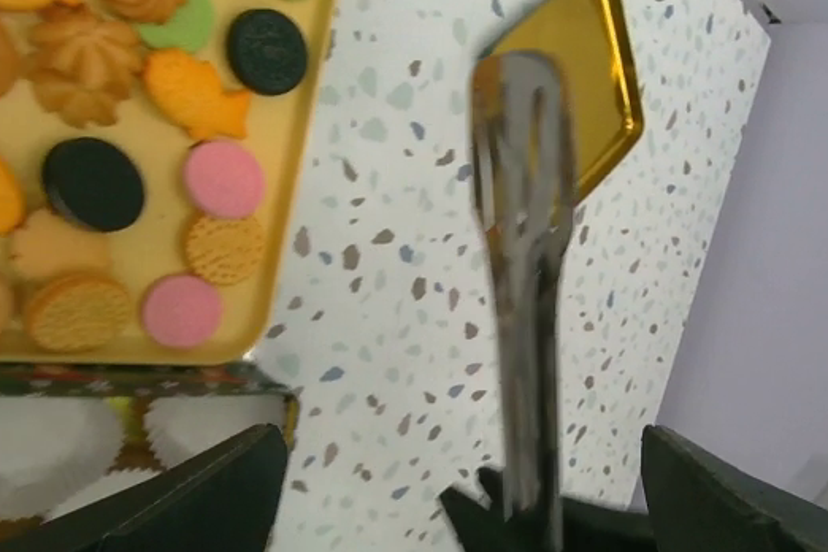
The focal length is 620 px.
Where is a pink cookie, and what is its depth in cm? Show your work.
Location: (224, 176)
Edges: (184, 180), (264, 180)
Size in the image = 264 − 184 = 80 px
True size ≈ 4.3 cm
Depth = focal length × true size ÷ size in the image = 620 × 4.3 ÷ 80 = 33.3 cm
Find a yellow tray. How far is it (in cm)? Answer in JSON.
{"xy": [19, 132], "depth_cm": 28.9}
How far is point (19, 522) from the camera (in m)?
0.313
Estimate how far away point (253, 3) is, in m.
0.344
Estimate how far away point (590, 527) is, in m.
0.245
